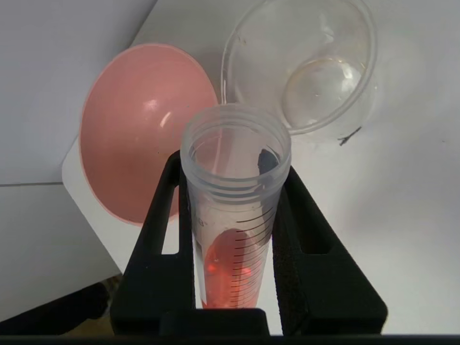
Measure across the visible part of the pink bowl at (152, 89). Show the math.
Physical size ~ 14.8 cm
Edges: (93, 193), (182, 51)
Size in the image = sqrt((182 - 93)**2 + (193 - 51)**2) = 168 px
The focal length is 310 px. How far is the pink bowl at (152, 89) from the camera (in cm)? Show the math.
Distance from the camera = focal length * physical size / size in the image = 310 * 14.8 / 168 = 27.3 cm
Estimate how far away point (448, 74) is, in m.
0.213
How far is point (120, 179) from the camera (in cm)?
30.5
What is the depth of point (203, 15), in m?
0.311
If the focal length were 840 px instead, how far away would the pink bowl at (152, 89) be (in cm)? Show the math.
Distance from the camera = focal length * physical size / size in the image = 840 * 14.8 / 168 = 74.0 cm
